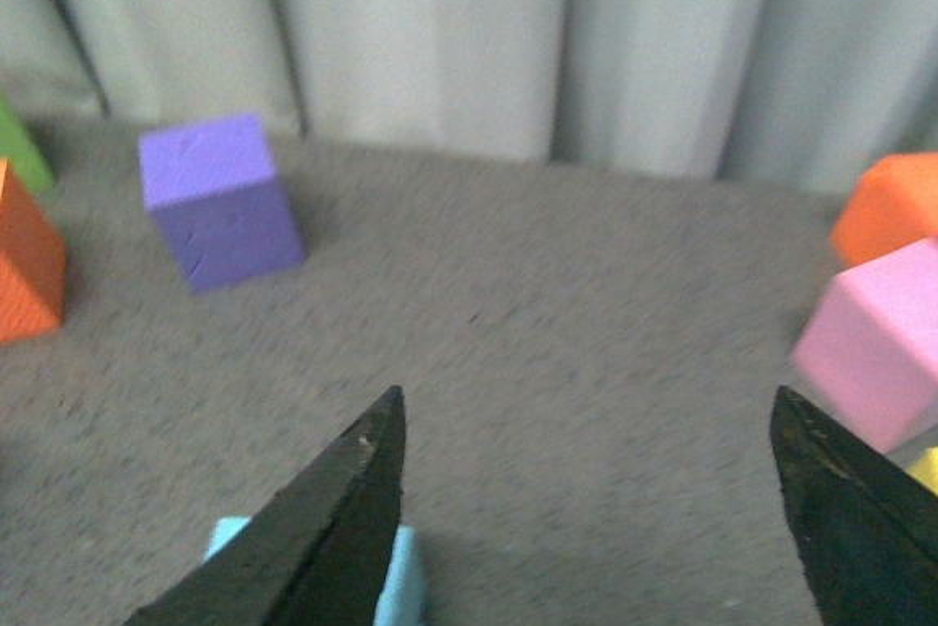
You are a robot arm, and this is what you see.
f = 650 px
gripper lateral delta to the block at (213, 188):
Left: 154 mm.
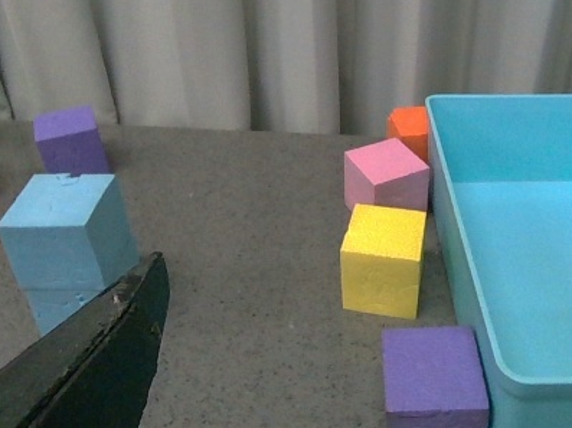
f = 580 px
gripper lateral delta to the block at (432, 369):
Right: 44 mm.
